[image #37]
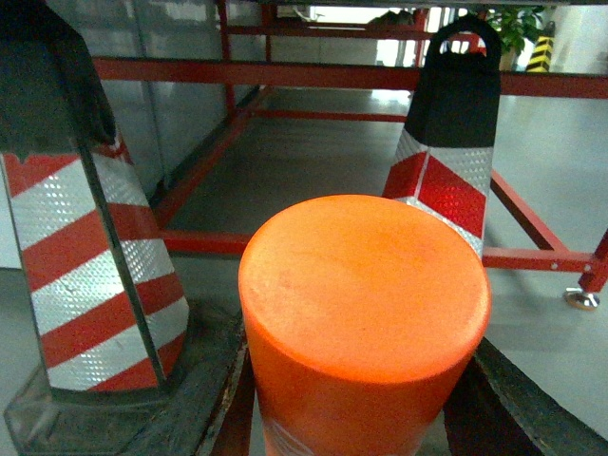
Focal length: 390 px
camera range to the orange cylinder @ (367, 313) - 6.0 cm
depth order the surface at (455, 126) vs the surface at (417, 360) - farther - the surface at (455, 126)
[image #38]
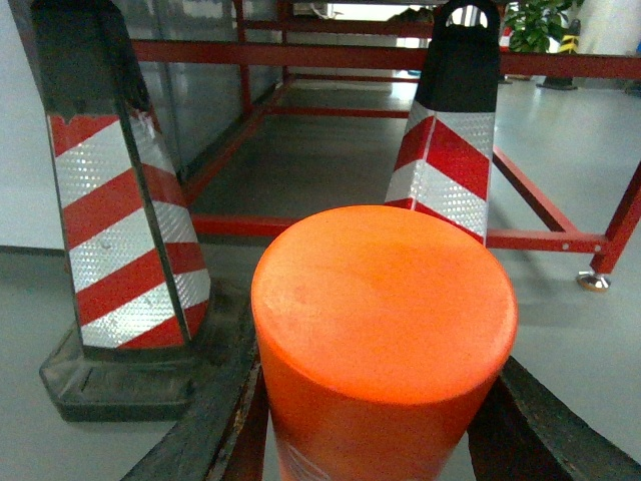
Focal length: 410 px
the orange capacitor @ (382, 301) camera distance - 6.4 cm
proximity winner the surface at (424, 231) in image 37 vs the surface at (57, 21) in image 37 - the surface at (424, 231) in image 37
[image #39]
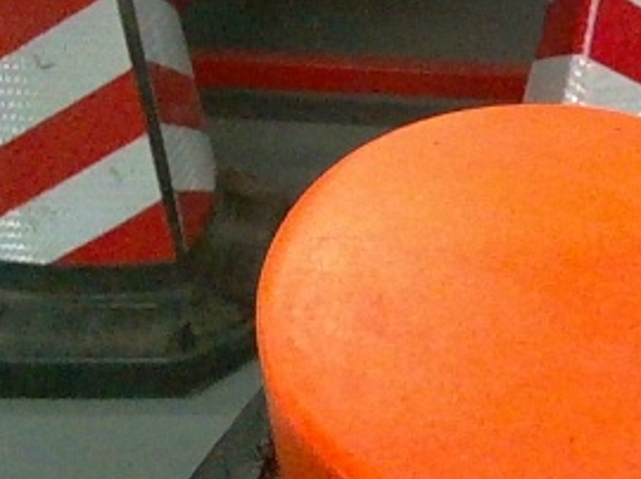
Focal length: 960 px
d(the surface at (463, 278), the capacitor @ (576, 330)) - 0.9 cm
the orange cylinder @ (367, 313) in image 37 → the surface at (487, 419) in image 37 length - 3.3 cm
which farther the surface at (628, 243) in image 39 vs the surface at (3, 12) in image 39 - the surface at (3, 12) in image 39
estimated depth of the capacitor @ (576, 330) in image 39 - 6.3 cm
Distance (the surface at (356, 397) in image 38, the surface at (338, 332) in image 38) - 0.9 cm
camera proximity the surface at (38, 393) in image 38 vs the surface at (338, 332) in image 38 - the surface at (338, 332) in image 38
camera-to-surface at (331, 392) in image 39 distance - 6.4 cm
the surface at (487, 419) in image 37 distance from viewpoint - 6.9 cm
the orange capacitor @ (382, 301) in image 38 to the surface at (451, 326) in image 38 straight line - 1.1 cm
